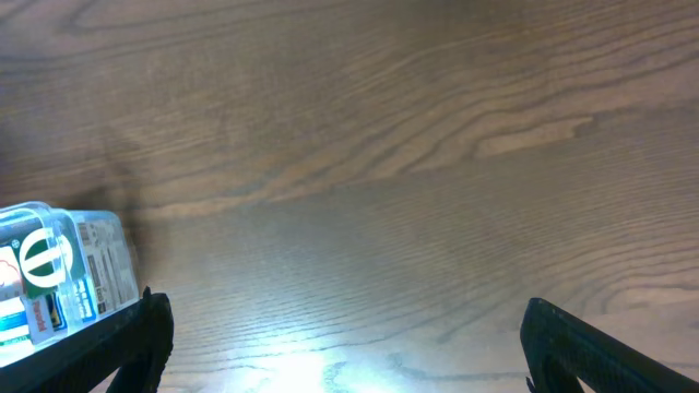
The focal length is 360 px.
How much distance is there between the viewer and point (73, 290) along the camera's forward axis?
0.307m

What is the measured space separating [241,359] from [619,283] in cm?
39.6

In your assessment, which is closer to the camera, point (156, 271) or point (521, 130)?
point (521, 130)

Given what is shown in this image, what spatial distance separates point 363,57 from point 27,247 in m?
0.360

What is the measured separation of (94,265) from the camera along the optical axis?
327 mm

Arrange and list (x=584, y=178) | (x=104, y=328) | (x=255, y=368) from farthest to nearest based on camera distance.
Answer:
1. (x=255, y=368)
2. (x=584, y=178)
3. (x=104, y=328)

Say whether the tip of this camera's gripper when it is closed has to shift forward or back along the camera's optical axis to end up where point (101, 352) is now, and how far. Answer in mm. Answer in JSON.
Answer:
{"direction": "back", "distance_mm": 26}

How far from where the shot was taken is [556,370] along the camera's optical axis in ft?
0.272

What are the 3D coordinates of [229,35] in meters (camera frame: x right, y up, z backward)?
(-0.128, 0.175, -0.387)

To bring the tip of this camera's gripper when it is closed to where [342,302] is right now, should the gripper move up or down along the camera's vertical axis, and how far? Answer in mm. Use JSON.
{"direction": "down", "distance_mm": 78}

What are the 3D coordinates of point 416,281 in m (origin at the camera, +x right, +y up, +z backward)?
(0.073, -0.089, -0.365)

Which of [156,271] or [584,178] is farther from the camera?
[156,271]

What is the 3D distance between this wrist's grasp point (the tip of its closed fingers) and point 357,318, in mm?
291

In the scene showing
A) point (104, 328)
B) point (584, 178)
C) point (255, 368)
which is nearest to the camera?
point (104, 328)

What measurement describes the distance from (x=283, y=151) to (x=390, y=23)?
6.91 inches

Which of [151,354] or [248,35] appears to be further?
[248,35]

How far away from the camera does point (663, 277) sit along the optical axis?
0.344 meters

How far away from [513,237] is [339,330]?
20.3cm

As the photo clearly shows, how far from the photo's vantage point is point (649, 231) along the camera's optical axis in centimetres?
34.6

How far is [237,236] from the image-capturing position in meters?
0.383

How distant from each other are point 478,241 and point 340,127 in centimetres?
18.6

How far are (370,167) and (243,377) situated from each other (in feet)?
0.867

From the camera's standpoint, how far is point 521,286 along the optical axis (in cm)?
35.6

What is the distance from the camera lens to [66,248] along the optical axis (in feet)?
1.013

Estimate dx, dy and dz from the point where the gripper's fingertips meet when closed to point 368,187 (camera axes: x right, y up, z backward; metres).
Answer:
(0.023, 0.043, -0.276)

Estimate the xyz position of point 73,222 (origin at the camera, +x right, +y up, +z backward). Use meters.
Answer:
(-0.244, -0.024, -0.314)

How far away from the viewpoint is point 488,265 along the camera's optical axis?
35.9 centimetres
